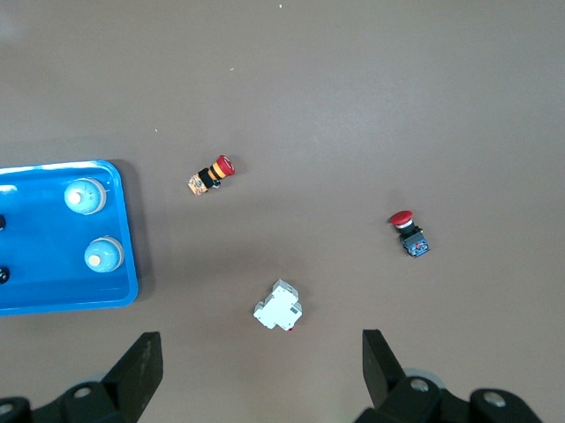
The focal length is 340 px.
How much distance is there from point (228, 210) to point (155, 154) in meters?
0.159

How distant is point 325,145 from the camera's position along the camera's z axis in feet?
1.924

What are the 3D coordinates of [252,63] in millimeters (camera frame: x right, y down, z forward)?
(-53, -249, 567)

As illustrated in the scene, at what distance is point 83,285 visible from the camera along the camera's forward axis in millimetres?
636

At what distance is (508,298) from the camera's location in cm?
62.3

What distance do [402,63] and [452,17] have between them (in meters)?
0.105

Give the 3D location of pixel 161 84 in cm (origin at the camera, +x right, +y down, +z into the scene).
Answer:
(-20.8, -21.9, 57.6)

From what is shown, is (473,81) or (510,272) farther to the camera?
(510,272)

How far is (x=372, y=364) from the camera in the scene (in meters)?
0.130

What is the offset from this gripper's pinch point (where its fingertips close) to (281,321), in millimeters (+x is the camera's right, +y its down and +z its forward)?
(5, 132, 440)

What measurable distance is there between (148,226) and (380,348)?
56.4 centimetres

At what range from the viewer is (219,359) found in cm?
65.7

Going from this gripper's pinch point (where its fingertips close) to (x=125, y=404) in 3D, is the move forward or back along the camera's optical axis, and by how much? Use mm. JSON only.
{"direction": "back", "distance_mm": 48}

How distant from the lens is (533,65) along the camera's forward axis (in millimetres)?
556

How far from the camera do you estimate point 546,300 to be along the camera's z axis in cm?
62.2

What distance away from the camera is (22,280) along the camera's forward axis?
0.637m

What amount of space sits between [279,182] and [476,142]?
1.128 feet

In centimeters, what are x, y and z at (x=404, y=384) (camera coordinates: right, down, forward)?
(3.8, 5.4, 10.6)

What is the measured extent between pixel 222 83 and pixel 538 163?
55.6 cm

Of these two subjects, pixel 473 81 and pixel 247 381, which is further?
pixel 247 381

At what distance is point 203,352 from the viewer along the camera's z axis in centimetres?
65.6

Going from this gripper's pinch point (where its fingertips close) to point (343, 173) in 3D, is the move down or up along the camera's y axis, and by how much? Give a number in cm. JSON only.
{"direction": "up", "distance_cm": 12.9}

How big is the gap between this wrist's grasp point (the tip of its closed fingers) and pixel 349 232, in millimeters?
464

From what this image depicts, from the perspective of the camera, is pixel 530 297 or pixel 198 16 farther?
pixel 530 297

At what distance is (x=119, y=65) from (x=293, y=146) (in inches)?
12.75
